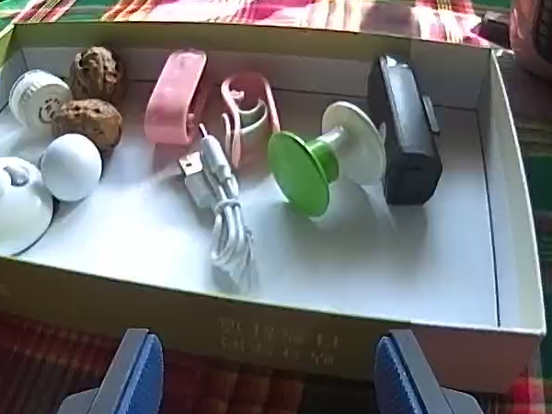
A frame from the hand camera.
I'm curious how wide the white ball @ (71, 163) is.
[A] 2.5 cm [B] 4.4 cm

A

